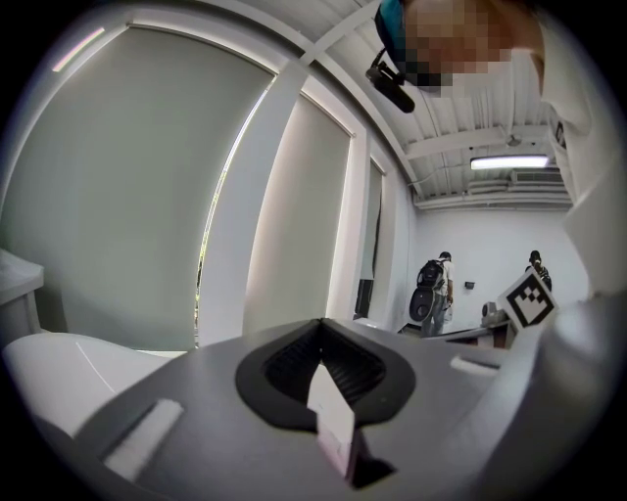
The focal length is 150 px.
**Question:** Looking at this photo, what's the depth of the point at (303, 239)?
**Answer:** Somewhere near 105.0cm.

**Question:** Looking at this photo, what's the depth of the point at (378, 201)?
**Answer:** Somewhere near 187.6cm.

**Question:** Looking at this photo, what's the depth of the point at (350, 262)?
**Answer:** Somewhere near 117.5cm.

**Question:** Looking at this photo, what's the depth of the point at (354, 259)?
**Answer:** Somewhere near 115.8cm.

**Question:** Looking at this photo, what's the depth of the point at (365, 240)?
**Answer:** Somewhere near 169.9cm.

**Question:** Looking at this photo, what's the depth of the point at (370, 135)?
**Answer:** Somewhere near 133.5cm.

